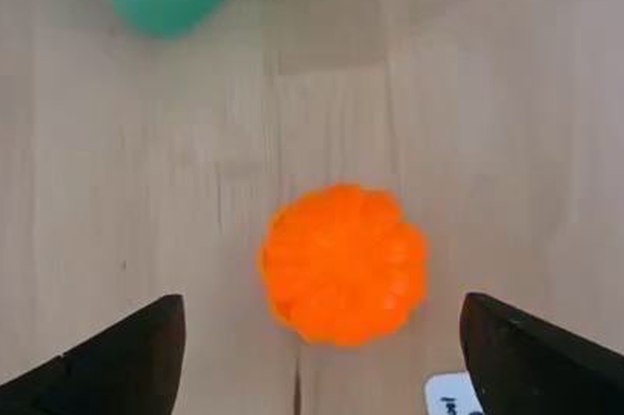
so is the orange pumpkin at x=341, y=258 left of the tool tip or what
Nope
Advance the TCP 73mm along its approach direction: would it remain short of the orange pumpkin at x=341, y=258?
Nope
